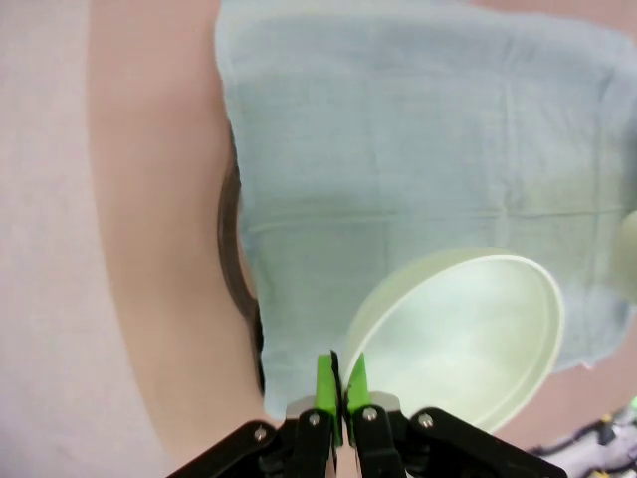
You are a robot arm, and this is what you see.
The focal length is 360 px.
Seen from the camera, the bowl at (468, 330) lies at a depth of 0.176 m.
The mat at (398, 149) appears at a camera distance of 0.258 m.
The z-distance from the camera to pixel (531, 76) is 0.259 m.
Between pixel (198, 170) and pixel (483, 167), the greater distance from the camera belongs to pixel (483, 167).
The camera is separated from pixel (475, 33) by 0.241 m.
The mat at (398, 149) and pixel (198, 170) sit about 0.146 m from each other.
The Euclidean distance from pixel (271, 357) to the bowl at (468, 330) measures 0.164 m.
